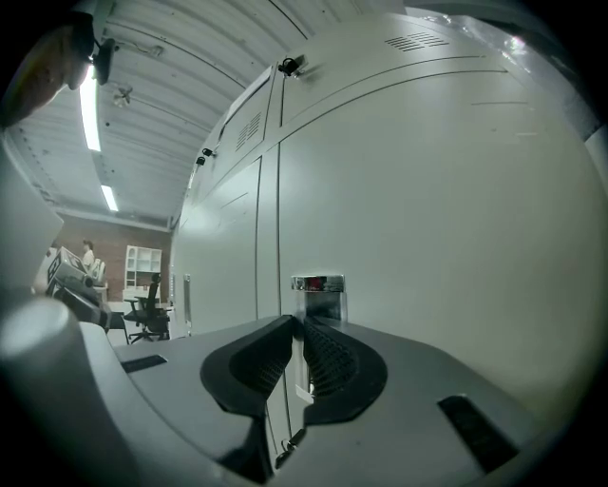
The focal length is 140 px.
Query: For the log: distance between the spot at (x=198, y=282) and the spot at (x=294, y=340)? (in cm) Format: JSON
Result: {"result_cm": 22.1}
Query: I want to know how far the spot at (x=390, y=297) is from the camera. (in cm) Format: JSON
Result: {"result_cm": 6.6}
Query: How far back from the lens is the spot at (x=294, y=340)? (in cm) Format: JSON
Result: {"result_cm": 10.6}
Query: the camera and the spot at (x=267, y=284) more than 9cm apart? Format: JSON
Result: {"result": true}
